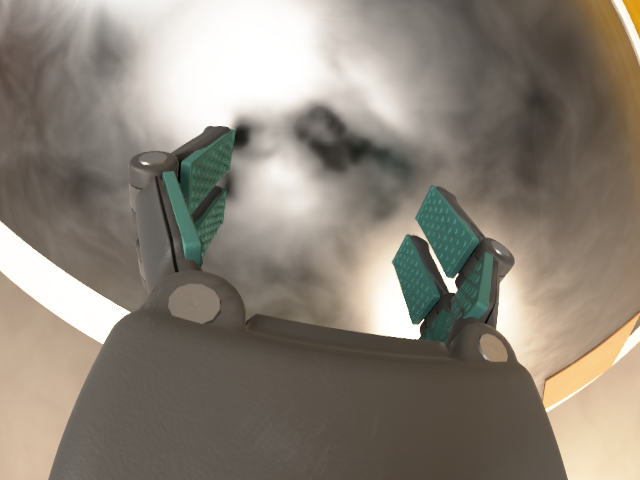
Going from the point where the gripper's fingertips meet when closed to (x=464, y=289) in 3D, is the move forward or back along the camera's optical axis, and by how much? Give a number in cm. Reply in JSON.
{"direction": "back", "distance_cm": 4.7}

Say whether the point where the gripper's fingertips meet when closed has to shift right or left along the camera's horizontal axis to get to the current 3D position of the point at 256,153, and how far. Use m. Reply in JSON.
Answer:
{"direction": "left", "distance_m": 0.034}

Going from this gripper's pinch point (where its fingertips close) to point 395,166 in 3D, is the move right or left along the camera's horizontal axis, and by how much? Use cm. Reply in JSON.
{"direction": "right", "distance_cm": 3.8}

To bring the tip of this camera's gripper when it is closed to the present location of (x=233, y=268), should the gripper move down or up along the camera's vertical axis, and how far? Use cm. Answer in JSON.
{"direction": "down", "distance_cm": 3.3}

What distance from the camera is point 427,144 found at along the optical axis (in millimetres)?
133

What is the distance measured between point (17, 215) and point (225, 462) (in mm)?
306

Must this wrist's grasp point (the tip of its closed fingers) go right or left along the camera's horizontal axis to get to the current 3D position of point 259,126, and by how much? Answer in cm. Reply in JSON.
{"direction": "left", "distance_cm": 3.2}

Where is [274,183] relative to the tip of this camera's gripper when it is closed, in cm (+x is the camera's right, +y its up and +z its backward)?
(-2.6, 1.6, -1.8)

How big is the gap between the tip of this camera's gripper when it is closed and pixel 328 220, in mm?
32

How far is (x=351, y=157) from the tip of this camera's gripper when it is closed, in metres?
0.033

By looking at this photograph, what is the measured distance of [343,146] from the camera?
0.443 feet

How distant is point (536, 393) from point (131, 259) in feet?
0.760

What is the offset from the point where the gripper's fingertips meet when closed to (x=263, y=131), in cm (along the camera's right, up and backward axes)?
(-3.0, 4.0, -0.2)

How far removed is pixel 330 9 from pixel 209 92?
0.070 m

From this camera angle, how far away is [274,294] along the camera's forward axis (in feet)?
0.640

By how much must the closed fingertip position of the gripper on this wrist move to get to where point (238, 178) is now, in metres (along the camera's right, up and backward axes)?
(-0.046, 0.019, -0.016)

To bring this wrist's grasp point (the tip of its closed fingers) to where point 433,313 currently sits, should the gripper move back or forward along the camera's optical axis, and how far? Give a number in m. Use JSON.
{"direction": "back", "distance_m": 0.018}

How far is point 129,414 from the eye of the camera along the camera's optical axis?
0.069 feet

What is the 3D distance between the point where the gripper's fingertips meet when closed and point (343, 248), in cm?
4.9

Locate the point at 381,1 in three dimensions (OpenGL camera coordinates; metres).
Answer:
(0.028, 0.108, -0.092)
